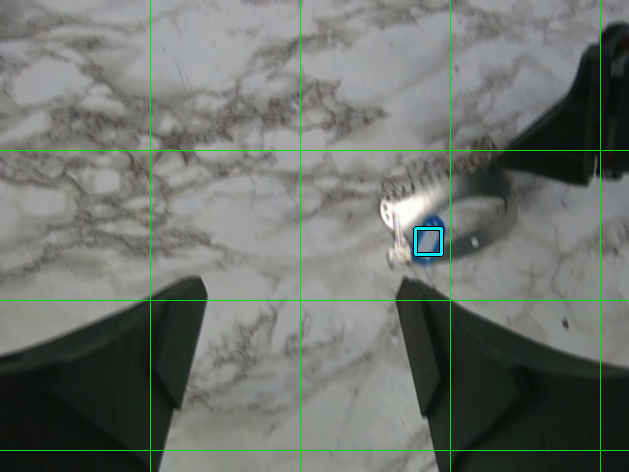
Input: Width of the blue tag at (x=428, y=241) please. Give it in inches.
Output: 0.9in
